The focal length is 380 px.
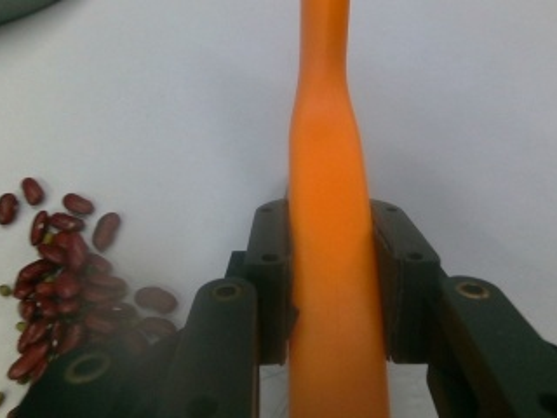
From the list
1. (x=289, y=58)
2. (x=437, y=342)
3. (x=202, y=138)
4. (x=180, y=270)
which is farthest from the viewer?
(x=289, y=58)

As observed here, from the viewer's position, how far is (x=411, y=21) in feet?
0.720

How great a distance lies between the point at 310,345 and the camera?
0.075 metres

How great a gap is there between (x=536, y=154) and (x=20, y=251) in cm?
24.4

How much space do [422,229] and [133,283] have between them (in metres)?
0.127

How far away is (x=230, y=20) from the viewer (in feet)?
0.736

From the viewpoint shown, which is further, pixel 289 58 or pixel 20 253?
pixel 289 58

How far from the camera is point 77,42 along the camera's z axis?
220mm

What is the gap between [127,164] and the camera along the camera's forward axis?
0.184m

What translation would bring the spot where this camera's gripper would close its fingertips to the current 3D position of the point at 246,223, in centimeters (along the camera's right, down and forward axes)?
(-2.7, -0.2, 5.7)

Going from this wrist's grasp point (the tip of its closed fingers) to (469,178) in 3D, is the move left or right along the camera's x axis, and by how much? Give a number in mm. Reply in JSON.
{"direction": "right", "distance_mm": 78}

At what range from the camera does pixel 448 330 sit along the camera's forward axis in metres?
0.063

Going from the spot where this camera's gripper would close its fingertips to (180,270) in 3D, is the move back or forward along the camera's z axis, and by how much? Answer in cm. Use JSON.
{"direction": "forward", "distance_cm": 4.9}

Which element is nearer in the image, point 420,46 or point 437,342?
point 437,342

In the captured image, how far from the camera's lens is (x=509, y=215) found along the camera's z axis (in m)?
0.167

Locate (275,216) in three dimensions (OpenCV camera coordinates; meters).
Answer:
(-0.001, 0.002, 0.098)

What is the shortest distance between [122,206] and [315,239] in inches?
4.69

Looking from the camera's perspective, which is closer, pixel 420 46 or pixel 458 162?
pixel 458 162

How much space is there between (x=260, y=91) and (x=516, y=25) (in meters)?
0.157

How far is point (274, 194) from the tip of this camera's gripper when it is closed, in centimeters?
6.6

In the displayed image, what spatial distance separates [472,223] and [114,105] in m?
0.186

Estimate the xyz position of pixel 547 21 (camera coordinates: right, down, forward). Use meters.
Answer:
(0.159, -0.111, 0.216)

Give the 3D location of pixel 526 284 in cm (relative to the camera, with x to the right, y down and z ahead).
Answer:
(10.4, 3.2, 15.4)

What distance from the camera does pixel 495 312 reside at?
0.199 feet

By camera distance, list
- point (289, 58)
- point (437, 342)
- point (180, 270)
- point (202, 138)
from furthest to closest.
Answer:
point (289, 58)
point (202, 138)
point (180, 270)
point (437, 342)

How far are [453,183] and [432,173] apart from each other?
11 millimetres

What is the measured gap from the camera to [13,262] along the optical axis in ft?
0.542
